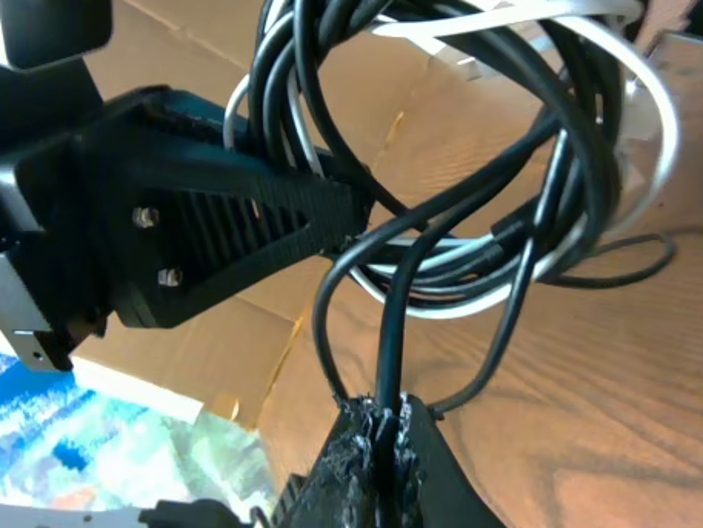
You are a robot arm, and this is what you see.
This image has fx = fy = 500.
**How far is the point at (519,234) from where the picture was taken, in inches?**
5.0in

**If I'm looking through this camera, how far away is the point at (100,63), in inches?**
33.8in

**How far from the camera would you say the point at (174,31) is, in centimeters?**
88.4cm

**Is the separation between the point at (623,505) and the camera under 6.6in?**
Nope

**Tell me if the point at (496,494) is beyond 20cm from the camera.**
Yep

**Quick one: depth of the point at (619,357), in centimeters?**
27.2cm

